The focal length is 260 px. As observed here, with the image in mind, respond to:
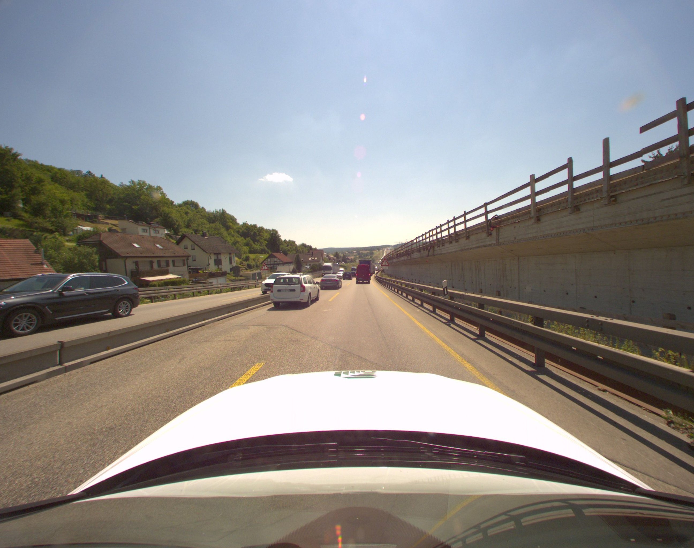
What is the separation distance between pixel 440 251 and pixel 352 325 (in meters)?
15.1

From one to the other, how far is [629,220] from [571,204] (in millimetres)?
1648

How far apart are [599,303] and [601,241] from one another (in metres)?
2.09

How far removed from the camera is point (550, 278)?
1051 centimetres

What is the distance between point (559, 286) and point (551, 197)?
3580 millimetres

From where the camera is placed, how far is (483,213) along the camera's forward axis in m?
13.3

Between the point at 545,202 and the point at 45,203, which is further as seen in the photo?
the point at 45,203

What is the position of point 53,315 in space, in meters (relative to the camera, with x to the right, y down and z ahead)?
(-8.68, 1.22, 7.56)

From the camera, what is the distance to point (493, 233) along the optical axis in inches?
498

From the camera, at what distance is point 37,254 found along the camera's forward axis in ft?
101

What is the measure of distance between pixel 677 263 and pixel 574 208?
265 centimetres

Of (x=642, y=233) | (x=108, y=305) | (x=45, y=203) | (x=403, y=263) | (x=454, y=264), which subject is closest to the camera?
(x=642, y=233)

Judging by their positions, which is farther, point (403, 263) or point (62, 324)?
point (403, 263)

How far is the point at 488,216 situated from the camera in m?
12.9

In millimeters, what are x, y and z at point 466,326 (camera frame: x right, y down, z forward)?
(3365, 1572, 7644)

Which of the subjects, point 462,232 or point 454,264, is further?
point 454,264

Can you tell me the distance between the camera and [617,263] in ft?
25.5

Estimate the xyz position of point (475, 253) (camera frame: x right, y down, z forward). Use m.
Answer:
(7.41, -1.11, 15.53)

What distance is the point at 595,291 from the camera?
335 inches

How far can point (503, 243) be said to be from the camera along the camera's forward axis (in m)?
11.8

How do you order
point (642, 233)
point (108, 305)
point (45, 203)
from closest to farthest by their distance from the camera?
point (642, 233), point (108, 305), point (45, 203)

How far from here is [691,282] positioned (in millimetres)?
6099

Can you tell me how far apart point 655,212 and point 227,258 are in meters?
78.5
